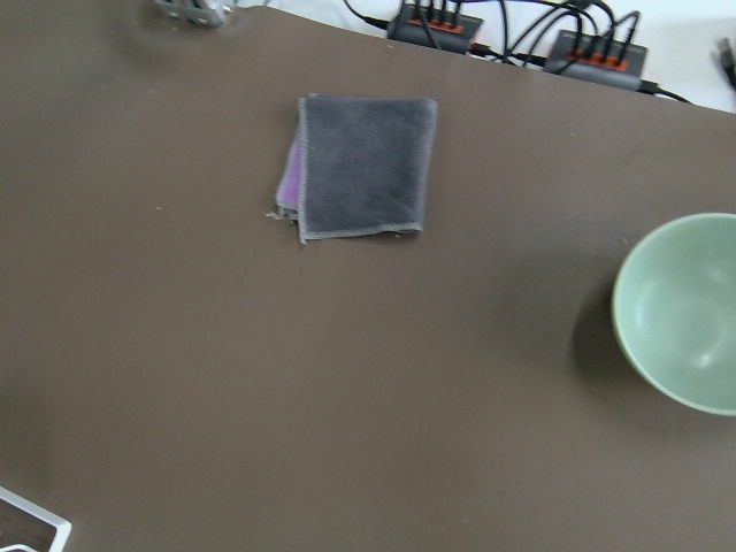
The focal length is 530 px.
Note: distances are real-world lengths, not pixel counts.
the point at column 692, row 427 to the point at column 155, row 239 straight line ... 46.2 cm
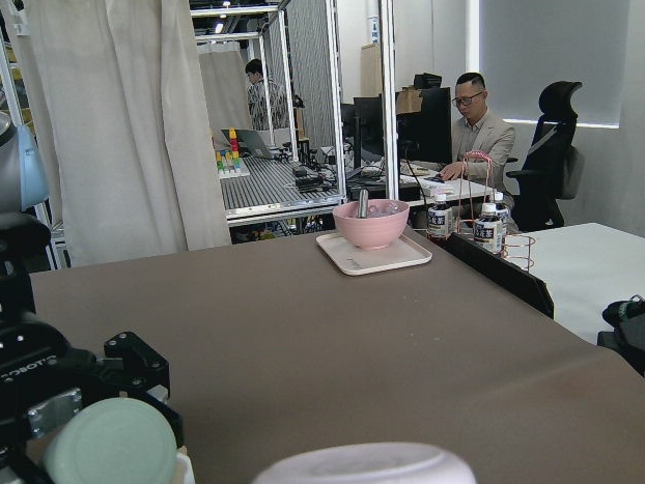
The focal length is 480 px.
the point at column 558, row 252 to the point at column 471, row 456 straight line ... 99.6 cm
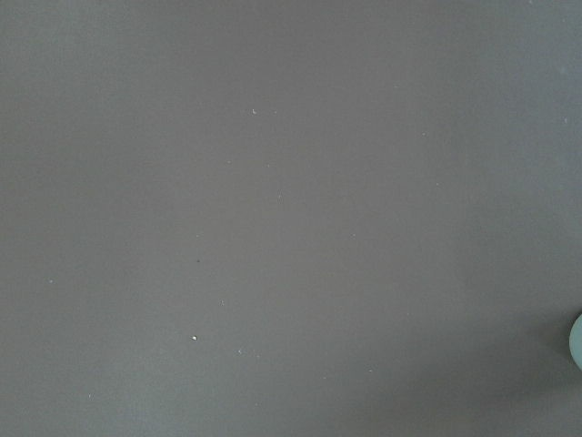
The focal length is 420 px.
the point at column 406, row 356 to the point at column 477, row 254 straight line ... 9.2 cm
